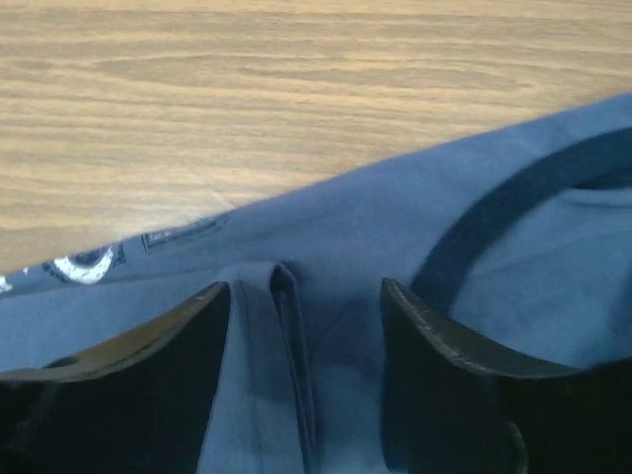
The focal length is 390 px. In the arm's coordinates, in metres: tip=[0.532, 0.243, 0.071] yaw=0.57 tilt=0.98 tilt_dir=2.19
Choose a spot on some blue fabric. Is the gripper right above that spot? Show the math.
Blue fabric: at (303, 257)
Going straight down, the gripper lands at: (309, 288)
Offset right in the picture ≈ -0.003 m
Offset up in the picture ≈ 0.014 m
Picture right, in the arm's axes = (cos(yaw), sin(yaw)) = (cos(0.57), sin(0.57)) = (0.842, 0.540)
Picture up, in the arm's axes = (-sin(yaw), cos(yaw)) = (-0.540, 0.842)
Move = offset right * picture right + offset up * picture up = -0.003 * (0.842, 0.540) + 0.014 * (-0.540, 0.842) = (-0.010, 0.010) m
Target = tip + move = (0.532, 0.243) + (-0.010, 0.010) = (0.522, 0.253) m
Distance to move = sqrt((-0.010)^2 + 0.010^2) = 0.014 m
Lined up (within 0.02 m)? 0.014 < 0.02, so yes
